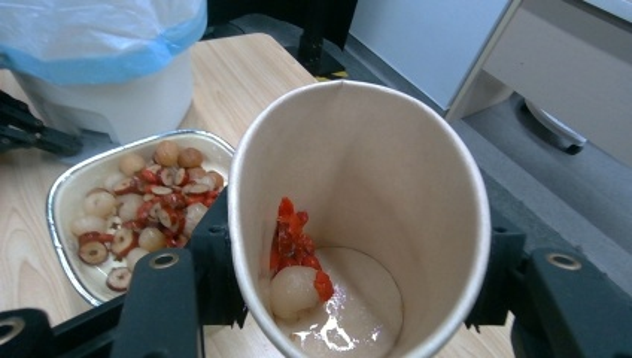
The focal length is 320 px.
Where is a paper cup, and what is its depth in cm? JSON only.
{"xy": [349, 149], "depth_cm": 11.8}
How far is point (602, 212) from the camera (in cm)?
137.4
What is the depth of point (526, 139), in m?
1.632
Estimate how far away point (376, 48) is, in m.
1.772
